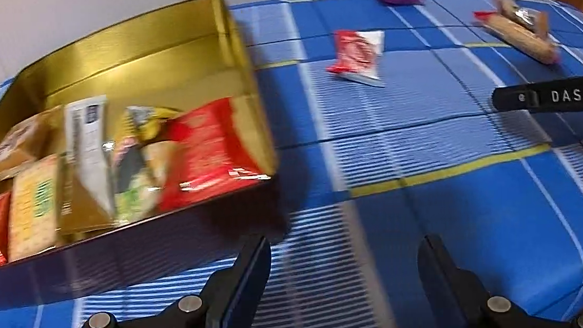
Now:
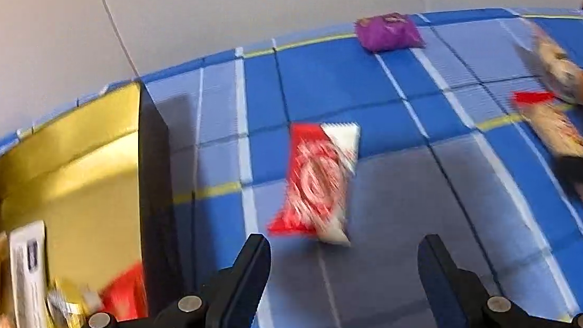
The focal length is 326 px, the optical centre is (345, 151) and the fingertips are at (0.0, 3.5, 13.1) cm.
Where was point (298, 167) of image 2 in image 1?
[345, 44]
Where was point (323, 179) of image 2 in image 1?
[362, 51]
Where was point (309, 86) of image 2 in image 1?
[342, 18]
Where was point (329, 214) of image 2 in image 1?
[368, 66]
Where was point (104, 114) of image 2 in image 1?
[183, 16]
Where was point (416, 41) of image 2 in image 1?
out of view
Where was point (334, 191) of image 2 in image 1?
[370, 58]
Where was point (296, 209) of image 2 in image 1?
[345, 60]
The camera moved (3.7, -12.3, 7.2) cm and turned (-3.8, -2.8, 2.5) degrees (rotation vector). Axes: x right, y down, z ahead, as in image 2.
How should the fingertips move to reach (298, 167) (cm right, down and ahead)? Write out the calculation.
Match in image 1: (345, 44)
Lens distortion: small
With the camera's turn undone = (345, 44) rotated by (3.8, 2.8, -2.5) degrees = (356, 19)
Shift in y = 19 - 167 = -148 px
Pixels from centre = 19 - 151 = -132 px
Depth = (focal length * move down - pixels from centre * move ahead) / shift = (326 * (-12.3) - (-132) * 7.2) / (-148) = (-4009.8 - (-950.4)) / (-148) = -3059.4 / (-148) = 20.7 cm
Right of the camera = (x - centre x) * depth / focal length = (298 - 345) * 20.7 / 326 = -3.0 cm
Down from the camera = (y - centre y) * depth / focal length = (167 - 151) * 20.7 / 326 = 1.0 cm
From the fingertips = (right, down, depth) - fingertips = (-3.0, 1.0, 20.7) - (0.0, 3.5, 13.1) = (-3.0, -2.5, 7.6) cm
Between the fingers? no
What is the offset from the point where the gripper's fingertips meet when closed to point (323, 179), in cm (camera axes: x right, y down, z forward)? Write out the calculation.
Match in image 1: (362, 51)
Lens distortion: small
With the camera's turn undone = (362, 51) rotated by (3.8, 2.8, -2.5) degrees = (374, 25)
Shift in y = 25 - 179 = -154 px
Pixels from centre = 25 - 151 = -126 px
Depth = (focal length * move down - pixels from centre * move ahead) / shift = (326 * (-12.3) - (-126) * 7.2) / (-154) = (-4009.8 - (-907.2)) / (-154) = -3102.6 / (-154) = 20.1 cm
Right of the camera = (x - centre x) * depth / focal length = (323 - 345) * 20.1 / 326 = -1.4 cm
Down from the camera = (y - centre y) * depth / focal length = (179 - 151) * 20.1 / 326 = 1.7 cm
From the fingertips = (right, down, depth) - fingertips = (-1.4, 1.7, 20.1) - (0.0, 3.5, 13.1) = (-1.4, -1.8, 7.0) cm
Between the fingers? no
